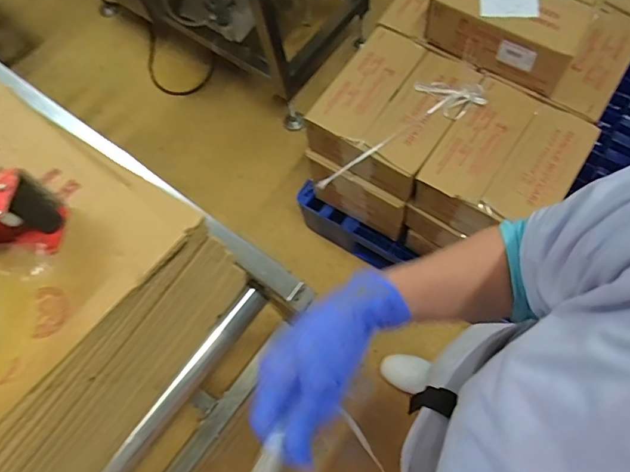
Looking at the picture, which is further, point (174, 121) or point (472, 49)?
point (174, 121)

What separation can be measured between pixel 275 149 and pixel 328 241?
1.290 feet

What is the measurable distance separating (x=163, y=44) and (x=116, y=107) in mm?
269

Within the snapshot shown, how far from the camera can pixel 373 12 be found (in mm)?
1758

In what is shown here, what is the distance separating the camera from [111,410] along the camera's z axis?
463mm

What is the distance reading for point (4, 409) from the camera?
35.7cm

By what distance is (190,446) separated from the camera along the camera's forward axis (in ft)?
3.299

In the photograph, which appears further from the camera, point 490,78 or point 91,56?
point 91,56

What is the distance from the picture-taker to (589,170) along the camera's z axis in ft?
3.795

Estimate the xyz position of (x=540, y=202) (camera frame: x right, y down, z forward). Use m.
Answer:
(0.426, -0.064, 0.801)

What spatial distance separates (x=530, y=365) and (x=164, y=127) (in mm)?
1519

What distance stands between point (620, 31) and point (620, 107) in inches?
10.70

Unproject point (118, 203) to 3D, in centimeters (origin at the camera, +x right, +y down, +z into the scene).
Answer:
(-16.1, -2.7, 40.3)

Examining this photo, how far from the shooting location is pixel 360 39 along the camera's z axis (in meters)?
1.613

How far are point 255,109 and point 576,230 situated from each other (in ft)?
4.535

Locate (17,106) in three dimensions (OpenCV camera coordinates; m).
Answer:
(-0.265, -0.117, 0.449)

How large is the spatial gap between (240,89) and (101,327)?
4.612 ft

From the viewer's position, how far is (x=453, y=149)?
853 millimetres

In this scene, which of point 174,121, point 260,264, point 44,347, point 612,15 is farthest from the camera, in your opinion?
point 174,121

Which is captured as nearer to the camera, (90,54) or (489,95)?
(489,95)

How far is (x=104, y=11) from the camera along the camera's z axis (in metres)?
1.764

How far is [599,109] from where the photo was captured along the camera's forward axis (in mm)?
845

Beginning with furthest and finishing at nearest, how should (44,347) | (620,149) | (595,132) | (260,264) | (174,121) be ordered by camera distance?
(174,121) > (620,149) > (595,132) > (260,264) > (44,347)
